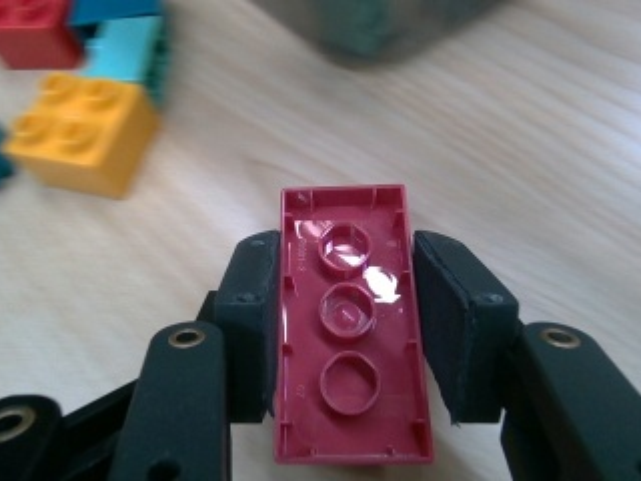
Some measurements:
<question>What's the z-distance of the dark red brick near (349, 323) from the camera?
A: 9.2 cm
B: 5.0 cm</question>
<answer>A</answer>
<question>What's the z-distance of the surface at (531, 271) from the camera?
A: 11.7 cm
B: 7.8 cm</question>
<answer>A</answer>
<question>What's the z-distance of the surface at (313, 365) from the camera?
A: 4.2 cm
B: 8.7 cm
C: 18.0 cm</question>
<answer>B</answer>
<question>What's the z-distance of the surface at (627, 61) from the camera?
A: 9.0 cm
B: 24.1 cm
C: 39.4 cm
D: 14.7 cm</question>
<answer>D</answer>
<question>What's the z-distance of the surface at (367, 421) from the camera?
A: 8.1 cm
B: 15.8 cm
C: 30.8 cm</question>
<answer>A</answer>
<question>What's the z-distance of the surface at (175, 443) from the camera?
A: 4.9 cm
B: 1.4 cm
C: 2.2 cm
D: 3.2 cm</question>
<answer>A</answer>
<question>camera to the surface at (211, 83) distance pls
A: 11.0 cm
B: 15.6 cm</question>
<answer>B</answer>
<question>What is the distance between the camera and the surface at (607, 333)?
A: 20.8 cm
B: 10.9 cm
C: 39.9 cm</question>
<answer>B</answer>
